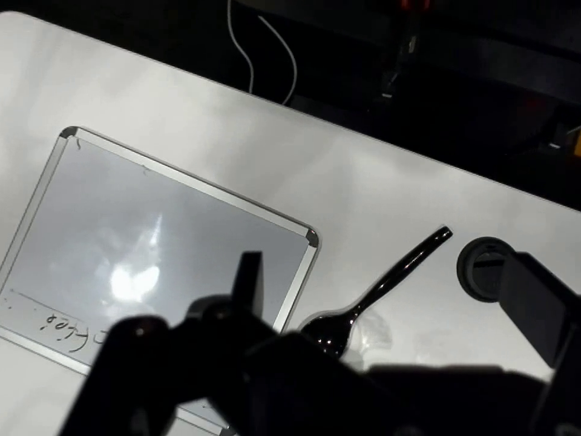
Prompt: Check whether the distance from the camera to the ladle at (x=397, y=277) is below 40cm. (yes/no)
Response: No

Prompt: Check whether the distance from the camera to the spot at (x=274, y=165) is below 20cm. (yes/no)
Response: No

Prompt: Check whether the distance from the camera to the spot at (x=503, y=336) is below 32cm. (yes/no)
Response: No

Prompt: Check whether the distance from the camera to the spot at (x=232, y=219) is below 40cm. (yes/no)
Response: No

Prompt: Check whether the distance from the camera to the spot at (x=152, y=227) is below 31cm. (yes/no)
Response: No

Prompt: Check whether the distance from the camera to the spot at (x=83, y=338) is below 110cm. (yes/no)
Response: Yes

